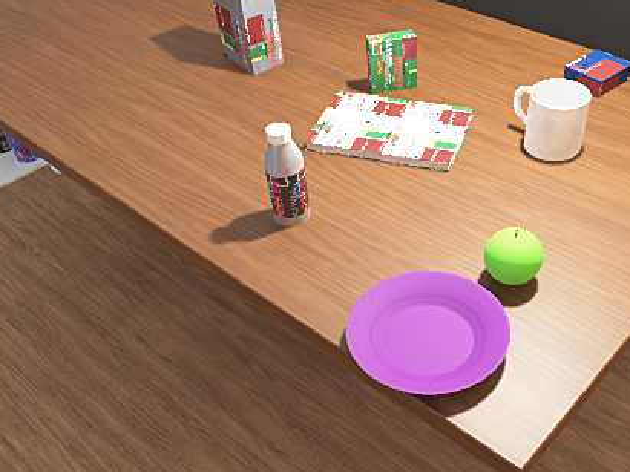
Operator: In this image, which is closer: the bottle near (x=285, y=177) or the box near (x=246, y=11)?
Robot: The closer one is the bottle.
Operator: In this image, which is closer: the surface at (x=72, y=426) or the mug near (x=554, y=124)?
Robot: That would be the mug near (x=554, y=124).
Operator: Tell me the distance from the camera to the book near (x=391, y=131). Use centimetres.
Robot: Somewhere near 107 centimetres.
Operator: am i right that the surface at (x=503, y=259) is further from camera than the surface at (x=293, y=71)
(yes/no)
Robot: no
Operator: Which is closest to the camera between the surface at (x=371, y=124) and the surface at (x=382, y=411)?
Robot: The surface at (x=371, y=124).
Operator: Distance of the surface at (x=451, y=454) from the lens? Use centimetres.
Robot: That's 140 centimetres.
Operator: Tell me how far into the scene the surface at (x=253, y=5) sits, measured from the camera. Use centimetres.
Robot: Its depth is about 120 centimetres.
